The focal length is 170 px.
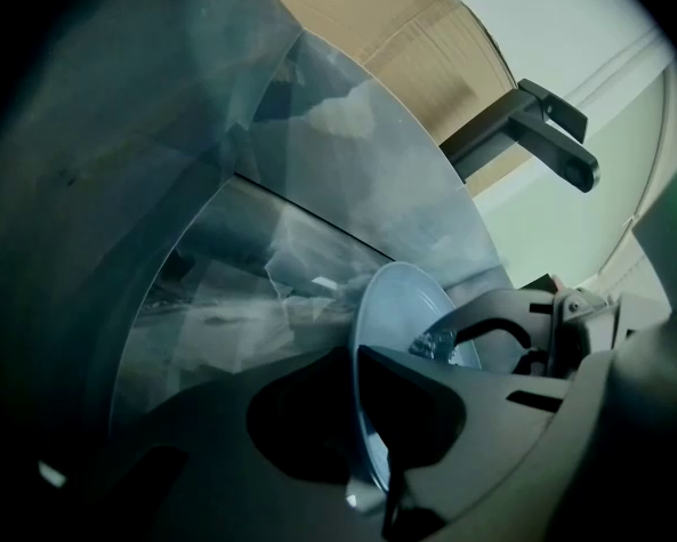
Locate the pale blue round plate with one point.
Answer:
[411,301]

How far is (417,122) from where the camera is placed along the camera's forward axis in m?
0.097

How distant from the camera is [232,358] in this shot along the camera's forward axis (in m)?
0.079

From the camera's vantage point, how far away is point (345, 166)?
0.132 metres

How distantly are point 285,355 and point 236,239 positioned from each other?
86 millimetres

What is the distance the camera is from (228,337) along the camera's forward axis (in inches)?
3.27

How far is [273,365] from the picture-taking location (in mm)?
90

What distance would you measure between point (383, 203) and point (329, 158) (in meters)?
0.069

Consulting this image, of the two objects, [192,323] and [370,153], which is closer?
[192,323]

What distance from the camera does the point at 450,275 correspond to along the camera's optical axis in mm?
274

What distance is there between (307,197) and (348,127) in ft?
0.248

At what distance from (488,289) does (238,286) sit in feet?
1.236

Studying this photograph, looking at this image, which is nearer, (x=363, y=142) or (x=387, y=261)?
(x=363, y=142)

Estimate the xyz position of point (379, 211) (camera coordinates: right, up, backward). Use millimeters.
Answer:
(43, 63, -172)

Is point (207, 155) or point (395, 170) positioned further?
point (395, 170)

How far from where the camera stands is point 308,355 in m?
0.107

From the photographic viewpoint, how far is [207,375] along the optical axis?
0.219 ft

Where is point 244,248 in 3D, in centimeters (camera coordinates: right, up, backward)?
(-6.7, 1.6, -11.5)
